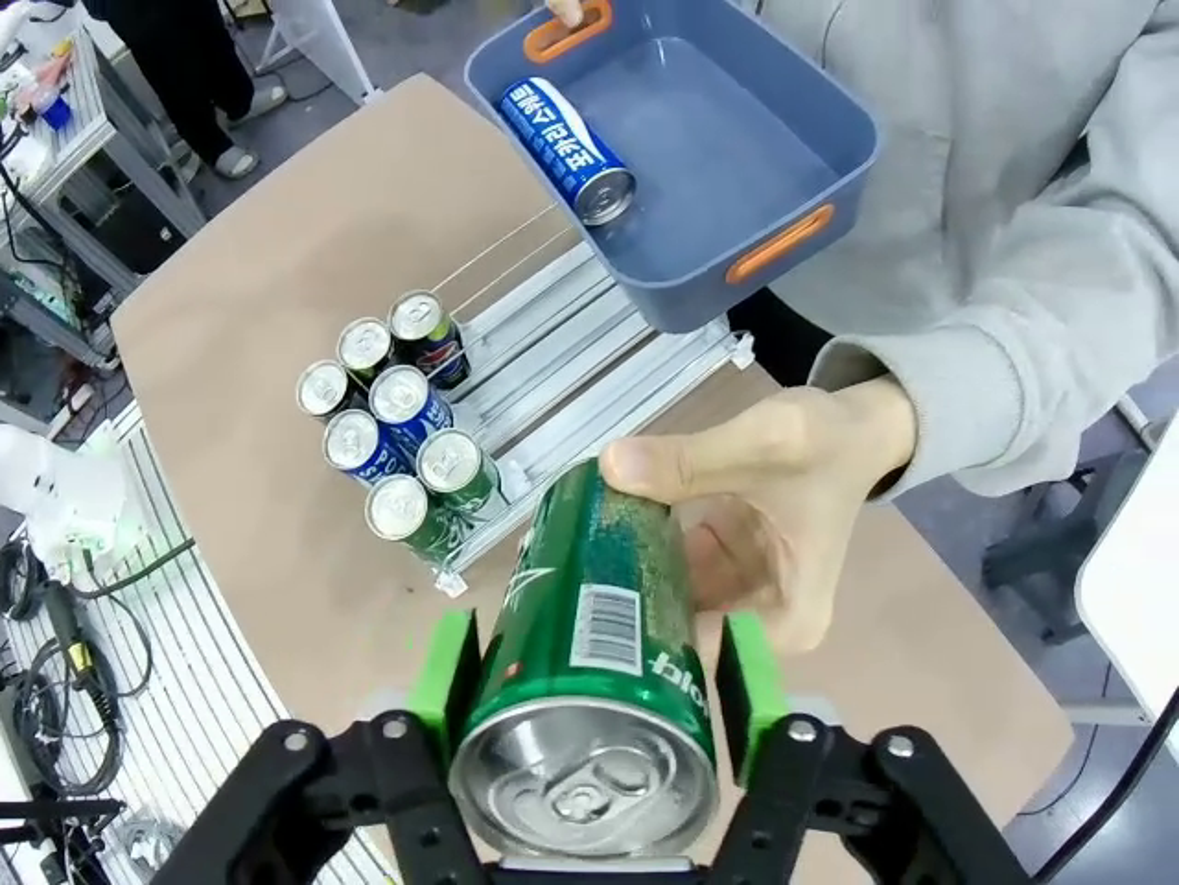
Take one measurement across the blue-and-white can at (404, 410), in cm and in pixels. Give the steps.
Actual span ~ 4.9 cm
Edges: (385, 427), (432, 388)
Span in pixels = sqrt((432 - 385)**2 + (427 - 388)**2) = 61 px
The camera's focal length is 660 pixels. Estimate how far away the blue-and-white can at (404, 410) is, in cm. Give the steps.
Depth = focal length * actual span / span in pixels = 660 * 4.9 / 61 = 53.0 cm
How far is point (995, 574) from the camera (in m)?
1.372
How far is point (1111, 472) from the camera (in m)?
1.037
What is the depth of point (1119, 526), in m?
0.559
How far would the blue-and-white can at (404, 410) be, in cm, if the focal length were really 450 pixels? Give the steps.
Depth = focal length * actual span / span in pixels = 450 * 4.9 / 61 = 36.1 cm
